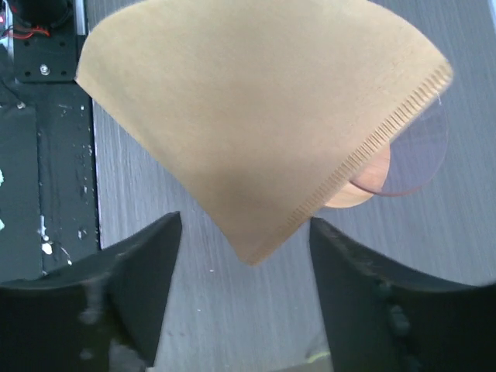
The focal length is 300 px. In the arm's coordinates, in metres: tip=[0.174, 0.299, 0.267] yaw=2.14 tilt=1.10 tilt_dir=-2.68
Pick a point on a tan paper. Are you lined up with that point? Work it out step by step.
Tan paper: at (264, 101)
Spot straight below the gripper: (205, 239)
Gap right in the picture ≈ 0.001 m
Gap up in the picture ≈ 0.047 m
Picture right, in the arm's axes = (cos(yaw), sin(yaw)) = (cos(2.14), sin(2.14)) = (-0.539, 0.842)
Picture up, in the arm's axes = (-sin(yaw), cos(yaw)) = (-0.842, -0.539)
Move = gap right · picture right + gap up · picture up = 0.001 · (-0.539, 0.842) + 0.047 · (-0.842, -0.539) = (-0.040, -0.024) m
Target = tip + move = (0.174, 0.299) + (-0.040, -0.024) = (0.134, 0.275) m
Distance to move = √((-0.040)² + (-0.024)²) = 0.047 m
Lined up (within 0.02 m)? 0.047 ≥ 0.02, so no
